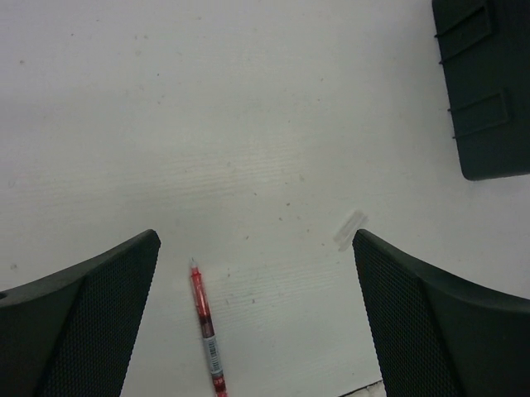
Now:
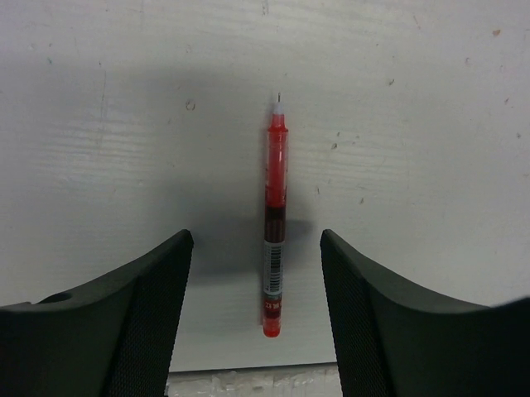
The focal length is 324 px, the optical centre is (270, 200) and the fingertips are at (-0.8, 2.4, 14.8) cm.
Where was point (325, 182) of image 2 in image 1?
[229, 296]
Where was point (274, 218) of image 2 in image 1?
[205, 323]
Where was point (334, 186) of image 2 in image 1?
[235, 296]
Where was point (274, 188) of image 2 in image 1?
[201, 305]
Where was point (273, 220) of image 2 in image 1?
[205, 324]
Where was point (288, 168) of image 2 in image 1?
[207, 293]
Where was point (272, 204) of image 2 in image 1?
[201, 315]
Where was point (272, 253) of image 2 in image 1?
[209, 344]
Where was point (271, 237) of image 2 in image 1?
[206, 335]
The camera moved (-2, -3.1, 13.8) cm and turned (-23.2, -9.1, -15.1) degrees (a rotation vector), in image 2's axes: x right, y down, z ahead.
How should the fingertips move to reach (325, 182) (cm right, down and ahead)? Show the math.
Same point in image 1: (229, 296)
Lens distortion: small
Corrected for the turn = (229, 296) rotated by (23.2, 9.1, 15.1) degrees = (276, 156)
Disparity in x = 276 − 325 = -49 px
Pixels from centre = 276 − 270 = 6 px
Depth = (focal length × move right − pixels from centre × move ahead) / disparity = (324 × (-2) − 6 × 13.8) / (-49) = (-648 − 82.8) / (-49) = -730.8 / (-49) = 14.9 cm
Right of the camera = (x − centre x) × depth / focal length = (325 − 270) × 14.9 / 324 = 2.5 cm
Down from the camera = (y − centre y) × depth / focal length = (182 − 200) × 14.9 / 324 = -0.8 cm
From the fingertips = (right, down, depth) − fingertips = (2.5, -0.8, 14.9) − (-0.8, 2.4, 14.8) = (3.3, -3.2, 0.1) cm
Would closing now pinch that exact spot? no
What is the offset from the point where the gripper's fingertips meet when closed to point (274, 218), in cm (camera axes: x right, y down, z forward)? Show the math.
Same point in image 1: (205, 323)
Lens distortion: small
Corrected for the turn = (205, 323) rotated by (23.2, 9.1, 15.1) degrees = (249, 174)
Disparity in y = 174 − 218 = -44 px
Pixels from centre = 174 − 200 = -26 px
Depth = (focal length × move down − pixels from centre × move ahead) / disparity = (324 × (-3.1) − (-26) × 13.8) / (-44) = (-1004.4 − (-358.8)) / (-44) = -645.6 / (-44) = 14.7 cm
Right of the camera = (x − centre x) × depth / focal length = (274 − 270) × 14.7 / 324 = 0.2 cm
Down from the camera = (y − centre y) × depth / focal length = (218 − 200) × 14.7 / 324 = 0.8 cm
From the fingertips = (right, down, depth) − fingertips = (0.2, 0.8, 14.7) − (-0.8, 2.4, 14.8) = (1.0, -1.6, -0.1) cm
Would closing now pinch that exact spot? maybe
